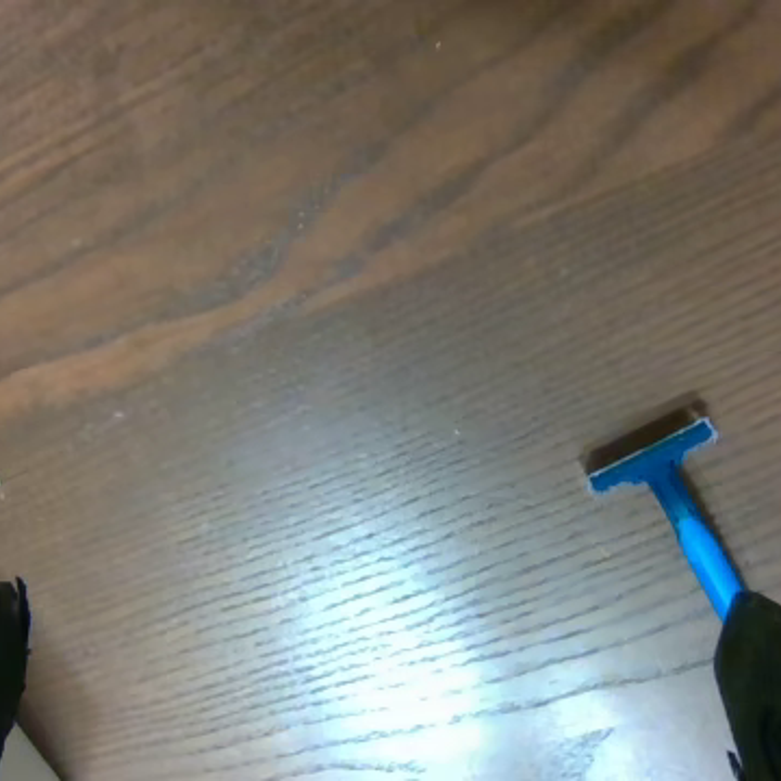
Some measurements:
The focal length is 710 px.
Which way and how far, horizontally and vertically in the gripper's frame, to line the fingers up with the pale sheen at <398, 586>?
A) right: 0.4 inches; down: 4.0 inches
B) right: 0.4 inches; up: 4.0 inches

A

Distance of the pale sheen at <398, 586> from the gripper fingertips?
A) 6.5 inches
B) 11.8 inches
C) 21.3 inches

A

